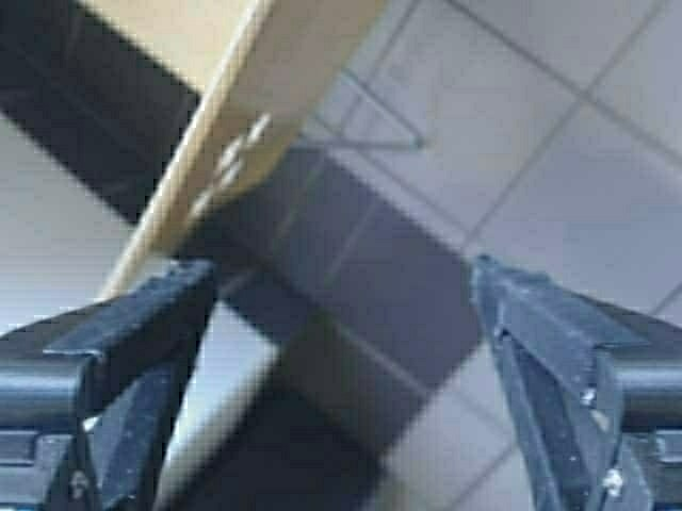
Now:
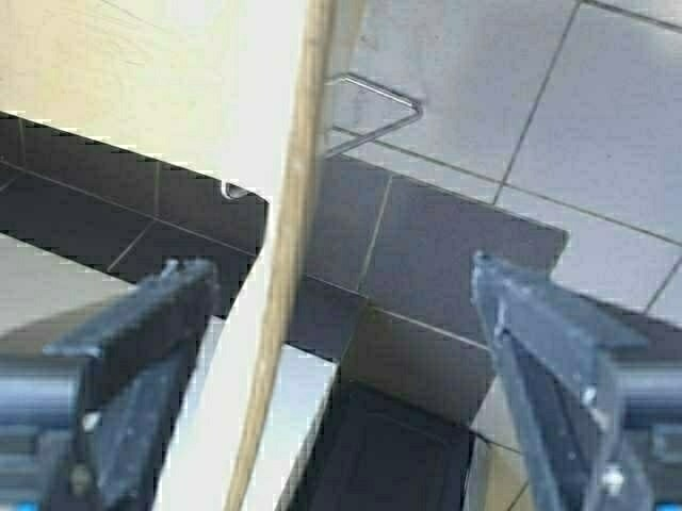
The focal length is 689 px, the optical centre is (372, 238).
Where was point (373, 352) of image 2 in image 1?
[311, 360]
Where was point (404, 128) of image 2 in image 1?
[402, 157]
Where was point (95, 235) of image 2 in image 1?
[104, 166]
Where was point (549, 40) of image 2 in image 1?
[547, 121]
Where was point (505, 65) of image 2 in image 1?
[504, 130]
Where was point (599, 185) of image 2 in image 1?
[555, 262]
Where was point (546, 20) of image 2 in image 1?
[549, 102]
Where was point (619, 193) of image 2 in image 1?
[570, 274]
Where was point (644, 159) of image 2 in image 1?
[599, 250]
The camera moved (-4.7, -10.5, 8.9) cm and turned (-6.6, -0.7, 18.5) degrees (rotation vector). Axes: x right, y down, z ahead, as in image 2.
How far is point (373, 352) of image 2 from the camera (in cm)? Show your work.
Same point in image 1: (311, 360)
Lens distortion: small
Corrected for the turn = (311, 360) rotated by (6.6, 0.7, -18.5) degrees = (349, 292)
Shift in y = 292 - 352 = -60 px
Pixels from centre = 292 - 238 = 54 px
Depth = (focal length · move down - pixels from centre · move ahead) / shift = (689 · (-10.5) - 54 · 8.9) / (-60) = (-7234.5 - 480.6) / (-60) = -7715.1 / (-60) = 128.6 cm
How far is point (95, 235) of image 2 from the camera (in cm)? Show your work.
Same point in image 1: (104, 166)
Lens distortion: small
Corrected for the turn = (104, 166) rotated by (6.6, 0.7, -18.5) degrees = (89, 175)
Shift in y = 175 - 235 = -60 px
Pixels from centre = 175 - 238 = -63 px
Depth = (focal length · move down - pixels from centre · move ahead) / shift = (689 · (-10.5) - (-63) · 8.9) / (-60) = (-7234.5 - (-560.7)) / (-60) = -6673.8 / (-60) = 111.2 cm
